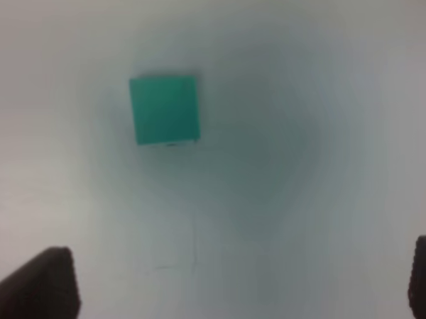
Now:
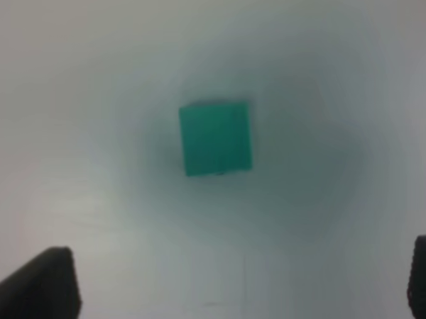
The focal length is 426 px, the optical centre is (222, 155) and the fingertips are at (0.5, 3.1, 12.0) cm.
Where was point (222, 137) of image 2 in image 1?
[171, 108]
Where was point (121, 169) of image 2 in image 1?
[71, 136]
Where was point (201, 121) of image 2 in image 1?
[151, 92]
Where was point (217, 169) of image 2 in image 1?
[167, 139]
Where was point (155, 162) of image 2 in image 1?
[106, 131]
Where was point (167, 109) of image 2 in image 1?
[118, 80]
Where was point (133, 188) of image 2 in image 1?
[84, 155]
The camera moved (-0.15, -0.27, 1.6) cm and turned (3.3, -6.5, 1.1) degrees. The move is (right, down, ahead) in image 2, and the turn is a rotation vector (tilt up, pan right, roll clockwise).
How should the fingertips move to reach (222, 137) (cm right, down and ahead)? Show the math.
In image 1: (171, 108)
Lens distortion: small
Without the rotation = (171, 108) rotated by (-3.3, 6.5, -1.1) degrees = (219, 133)
Parallax in y = 133 - 137 = -4 px, too small to triangulate
Depth: about 25.2 cm
Right of the camera = (x - centre x) * depth / focal length = (222 - 222) * 25.2 / 426 = 0.0 cm
Down from the camera = (y - centre y) * depth / focal length = (137 - 155) * 25.2 / 426 = -1.1 cm
From the fingertips = (right, down, depth) - fingertips = (0.0, -1.1, 25.2) - (0.5, 3.1, 12.0) = (-0.5, -4.2, 13.2) cm
Between the fingers? no
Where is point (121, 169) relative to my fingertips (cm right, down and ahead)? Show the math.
In image 1: (71, 136)
Lens distortion: small
Without the rotation = (71, 136) rotated by (-3.3, 6.5, -1.1) degrees = (124, 163)
Parallax in y = 163 - 169 = -6 px, too small to triangulate
Depth: about 28.4 cm
Right of the camera = (x - centre x) * depth / focal length = (121 - 222) * 28.4 / 426 = -6.7 cm
Down from the camera = (y - centre y) * depth / focal length = (169 - 155) * 28.4 / 426 = 0.9 cm
From the fingertips = (right, down, depth) - fingertips = (-6.7, 0.9, 28.4) - (0.5, 3.1, 12.0) = (-7.2, -2.2, 16.4) cm
Between the fingers? no
